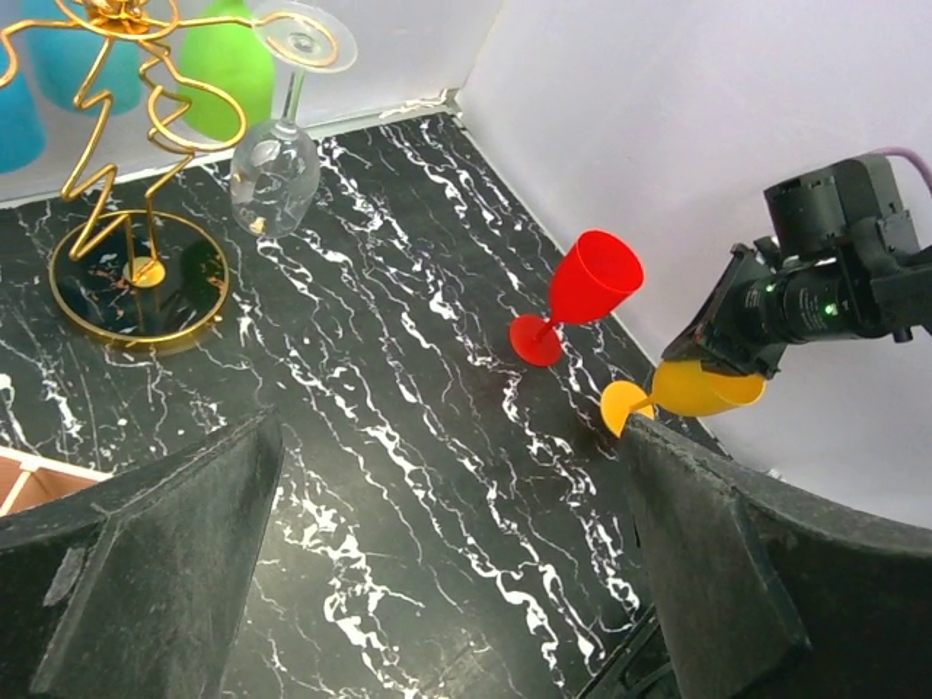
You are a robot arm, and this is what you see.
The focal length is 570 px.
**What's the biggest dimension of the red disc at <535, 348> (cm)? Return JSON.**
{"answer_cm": 7.4}

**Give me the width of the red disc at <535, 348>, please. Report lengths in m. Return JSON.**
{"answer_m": 0.049}

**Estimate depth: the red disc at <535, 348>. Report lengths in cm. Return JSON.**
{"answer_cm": 72.1}

